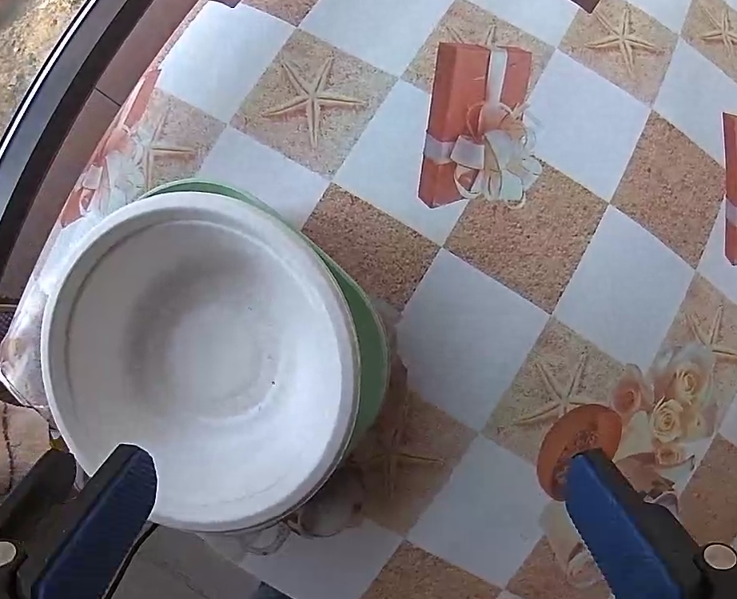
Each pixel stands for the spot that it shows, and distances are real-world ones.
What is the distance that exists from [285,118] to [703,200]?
19.5cm

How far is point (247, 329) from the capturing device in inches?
7.33

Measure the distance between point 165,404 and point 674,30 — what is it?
305mm

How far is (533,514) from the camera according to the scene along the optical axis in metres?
0.190

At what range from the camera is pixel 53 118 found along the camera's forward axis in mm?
629

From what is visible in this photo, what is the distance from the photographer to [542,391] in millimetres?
193

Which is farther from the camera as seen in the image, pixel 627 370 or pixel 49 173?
pixel 49 173

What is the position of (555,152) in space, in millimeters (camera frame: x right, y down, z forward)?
(81, -63, 196)

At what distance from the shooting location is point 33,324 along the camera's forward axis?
206 millimetres

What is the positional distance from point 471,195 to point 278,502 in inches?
5.60

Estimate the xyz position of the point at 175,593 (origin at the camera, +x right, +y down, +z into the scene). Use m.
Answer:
(-0.356, 0.545, 0.750)

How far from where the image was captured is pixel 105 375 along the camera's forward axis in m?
0.179

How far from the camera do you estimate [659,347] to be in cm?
18.9

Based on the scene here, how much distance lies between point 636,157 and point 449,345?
0.397ft

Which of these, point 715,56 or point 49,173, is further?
point 49,173

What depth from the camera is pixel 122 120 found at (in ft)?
0.677

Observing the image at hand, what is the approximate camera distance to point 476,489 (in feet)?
0.633

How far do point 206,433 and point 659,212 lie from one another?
0.217 metres

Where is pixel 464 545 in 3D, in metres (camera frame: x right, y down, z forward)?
(0.042, 0.106, 0.192)

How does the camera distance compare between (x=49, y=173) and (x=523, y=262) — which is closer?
(x=523, y=262)

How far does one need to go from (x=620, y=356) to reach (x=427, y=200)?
0.347 ft
